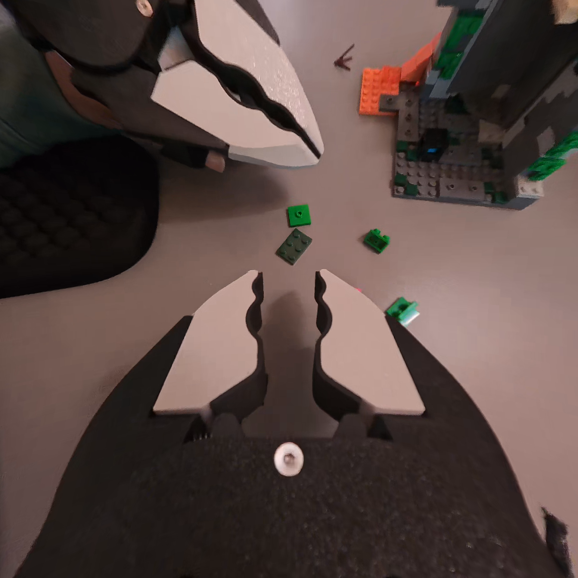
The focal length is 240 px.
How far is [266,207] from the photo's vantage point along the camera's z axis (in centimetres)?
19.2

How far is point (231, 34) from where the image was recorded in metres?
0.120

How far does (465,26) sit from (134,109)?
0.213m

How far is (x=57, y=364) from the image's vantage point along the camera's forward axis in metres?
0.166

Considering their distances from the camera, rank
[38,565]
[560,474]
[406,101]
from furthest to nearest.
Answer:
[406,101]
[560,474]
[38,565]

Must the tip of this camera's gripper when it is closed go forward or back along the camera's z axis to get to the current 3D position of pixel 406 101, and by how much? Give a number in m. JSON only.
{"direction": "forward", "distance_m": 0.061}

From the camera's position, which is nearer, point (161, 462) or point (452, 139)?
point (161, 462)

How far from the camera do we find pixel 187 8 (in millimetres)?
119

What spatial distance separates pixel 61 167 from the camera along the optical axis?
184 mm

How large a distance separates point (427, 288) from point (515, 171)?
10.8 centimetres

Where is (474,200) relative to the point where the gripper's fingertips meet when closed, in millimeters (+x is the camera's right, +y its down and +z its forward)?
(139, -58, 37)

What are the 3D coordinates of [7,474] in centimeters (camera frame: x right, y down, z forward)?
(-17.5, 11.5, 15.1)

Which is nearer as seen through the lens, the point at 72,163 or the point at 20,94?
the point at 20,94

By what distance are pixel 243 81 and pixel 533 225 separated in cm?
22.3

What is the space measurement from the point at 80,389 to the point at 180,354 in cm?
14.2

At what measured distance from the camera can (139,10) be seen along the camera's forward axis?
107 mm

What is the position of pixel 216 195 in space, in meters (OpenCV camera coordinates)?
(-0.059, -0.076, 0.196)

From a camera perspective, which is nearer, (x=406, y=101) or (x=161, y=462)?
(x=161, y=462)

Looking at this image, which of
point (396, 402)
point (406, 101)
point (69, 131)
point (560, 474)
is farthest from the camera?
point (406, 101)

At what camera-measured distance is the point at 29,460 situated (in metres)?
0.152

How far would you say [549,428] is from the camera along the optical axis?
0.484 feet

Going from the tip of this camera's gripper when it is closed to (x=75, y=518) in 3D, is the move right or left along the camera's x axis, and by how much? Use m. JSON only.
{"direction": "left", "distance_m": 0.040}

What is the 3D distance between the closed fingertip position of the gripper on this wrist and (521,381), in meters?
0.163

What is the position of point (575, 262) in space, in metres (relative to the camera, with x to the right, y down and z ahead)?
(0.204, -0.019, 0.172)

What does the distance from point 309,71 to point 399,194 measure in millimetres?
151

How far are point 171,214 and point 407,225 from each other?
0.184 m

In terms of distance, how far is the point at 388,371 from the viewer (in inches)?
2.85
